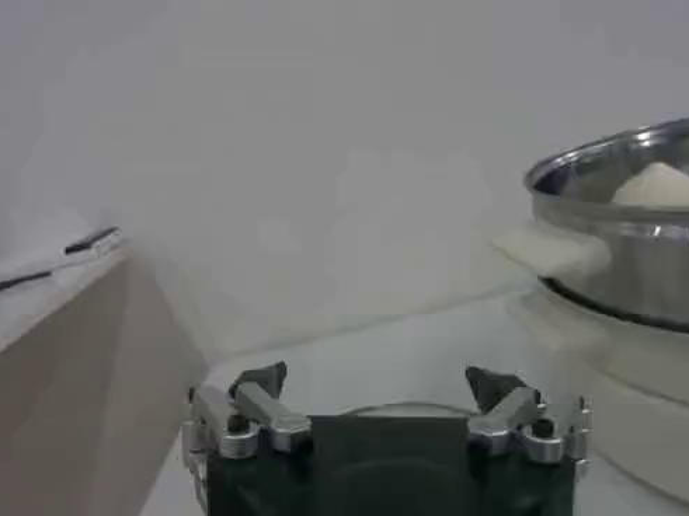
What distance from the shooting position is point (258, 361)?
2.239ft

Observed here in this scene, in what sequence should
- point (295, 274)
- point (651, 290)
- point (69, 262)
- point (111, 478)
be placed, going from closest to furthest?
point (651, 290) < point (69, 262) < point (295, 274) < point (111, 478)

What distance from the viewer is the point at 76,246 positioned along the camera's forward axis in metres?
0.594

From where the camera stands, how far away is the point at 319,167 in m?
0.626

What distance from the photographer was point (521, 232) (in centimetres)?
34.3

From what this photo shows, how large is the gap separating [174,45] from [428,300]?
1.580ft

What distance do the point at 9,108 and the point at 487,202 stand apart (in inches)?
25.40

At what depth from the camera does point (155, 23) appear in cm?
57.4

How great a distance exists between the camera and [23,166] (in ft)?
2.060

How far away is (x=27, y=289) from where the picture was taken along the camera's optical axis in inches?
20.32

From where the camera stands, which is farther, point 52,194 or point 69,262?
point 52,194

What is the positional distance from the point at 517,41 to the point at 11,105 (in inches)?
25.68

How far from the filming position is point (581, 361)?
1.157ft

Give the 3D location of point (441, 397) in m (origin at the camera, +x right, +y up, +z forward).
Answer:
(0.105, -0.151, 0.498)

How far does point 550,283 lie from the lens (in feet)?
1.177

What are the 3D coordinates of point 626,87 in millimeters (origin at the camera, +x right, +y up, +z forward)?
(366, 221, 588)

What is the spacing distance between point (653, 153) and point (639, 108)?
0.201 m

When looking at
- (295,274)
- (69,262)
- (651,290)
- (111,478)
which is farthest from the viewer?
(111,478)

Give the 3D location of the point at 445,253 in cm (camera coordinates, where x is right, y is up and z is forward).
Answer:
(14.5, 0.7, 66.0)

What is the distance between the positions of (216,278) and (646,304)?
54.5 centimetres

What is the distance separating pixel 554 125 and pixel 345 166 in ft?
0.926

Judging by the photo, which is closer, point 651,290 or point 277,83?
point 651,290
